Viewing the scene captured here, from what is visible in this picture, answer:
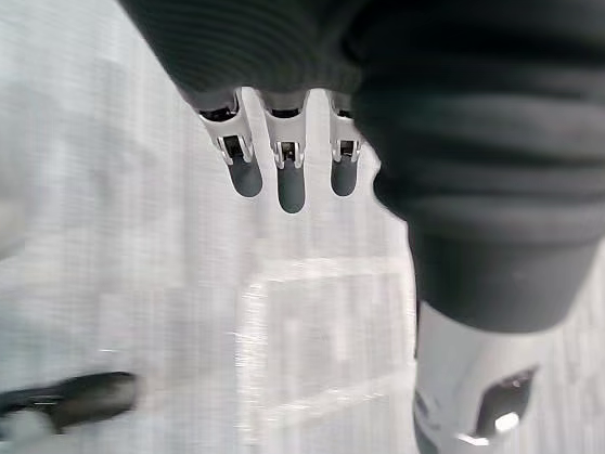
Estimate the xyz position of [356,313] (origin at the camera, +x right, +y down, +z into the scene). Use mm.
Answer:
(116, 186, 687)

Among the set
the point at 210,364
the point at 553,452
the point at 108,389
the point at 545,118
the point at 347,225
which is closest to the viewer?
the point at 545,118

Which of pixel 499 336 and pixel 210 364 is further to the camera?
pixel 210 364

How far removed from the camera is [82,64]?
20.69 inches

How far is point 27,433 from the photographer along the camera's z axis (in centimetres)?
41.1

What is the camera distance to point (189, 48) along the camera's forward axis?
6.4cm

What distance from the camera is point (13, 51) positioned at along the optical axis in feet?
1.598

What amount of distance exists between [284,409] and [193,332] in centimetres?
22.6

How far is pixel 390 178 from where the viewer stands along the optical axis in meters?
0.064

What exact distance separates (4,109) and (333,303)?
0.602 metres

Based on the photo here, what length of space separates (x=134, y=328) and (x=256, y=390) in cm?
23.1

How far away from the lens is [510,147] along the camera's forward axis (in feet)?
0.166

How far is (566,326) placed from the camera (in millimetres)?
1088

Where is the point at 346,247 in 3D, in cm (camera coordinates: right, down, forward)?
(9.5, 4.5, 69.9)

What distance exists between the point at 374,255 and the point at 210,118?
0.646 m

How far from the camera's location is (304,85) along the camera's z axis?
0.260 feet

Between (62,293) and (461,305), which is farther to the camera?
(62,293)

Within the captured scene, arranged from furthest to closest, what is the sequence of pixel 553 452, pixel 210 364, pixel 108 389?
pixel 553 452, pixel 210 364, pixel 108 389

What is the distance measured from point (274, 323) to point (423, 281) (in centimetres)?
56.5

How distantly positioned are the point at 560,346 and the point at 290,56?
1387 millimetres

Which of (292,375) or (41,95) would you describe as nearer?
(41,95)

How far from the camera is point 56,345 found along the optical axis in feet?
1.484

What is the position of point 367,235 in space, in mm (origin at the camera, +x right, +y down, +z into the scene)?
(146, 20, 730)
